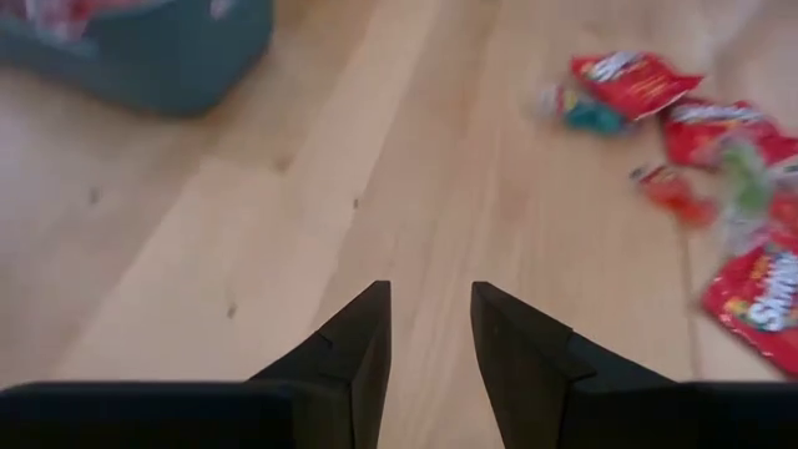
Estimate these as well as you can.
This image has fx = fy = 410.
To slide the red candy packet @ [630, 79] toward the centre of the photo, which side of it should you push on, right or left?
Right

Left or right: which direction should I push the small sweet @ [663, 185] to close its gap with the photo's centre line?
Left

Is a right pan the correct fix for the small sweet @ [663, 185] being off-centre?
Yes

To slide the red candy packet @ [630, 79] away from the centre of the photo, which side of it should you push on, left or right?
Left

